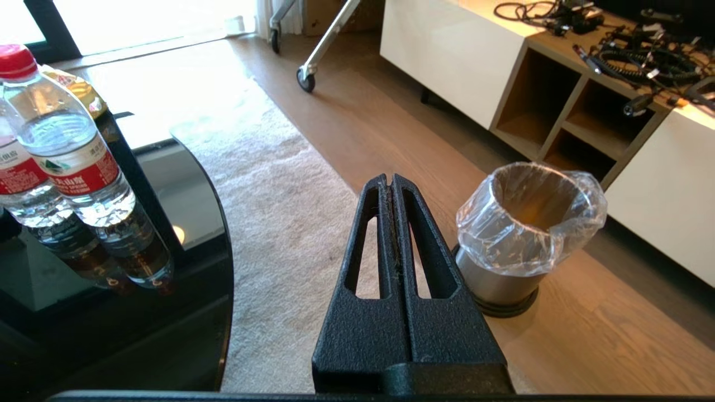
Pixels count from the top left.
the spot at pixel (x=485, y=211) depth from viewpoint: 0.70m
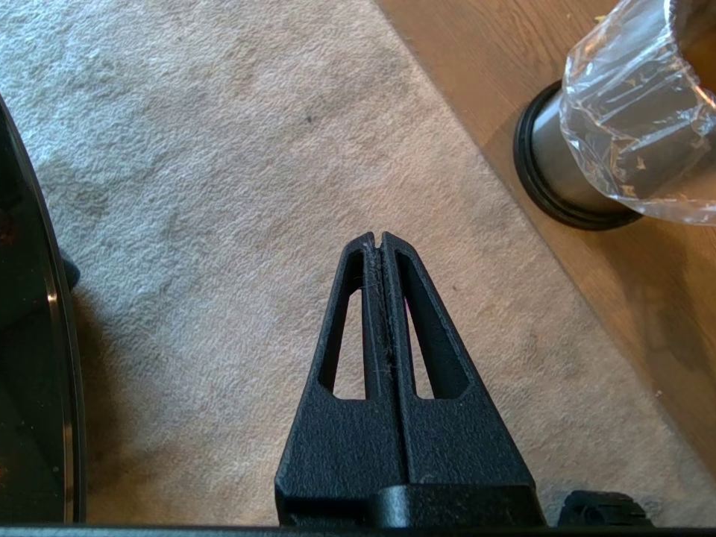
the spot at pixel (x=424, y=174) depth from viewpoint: 0.72m
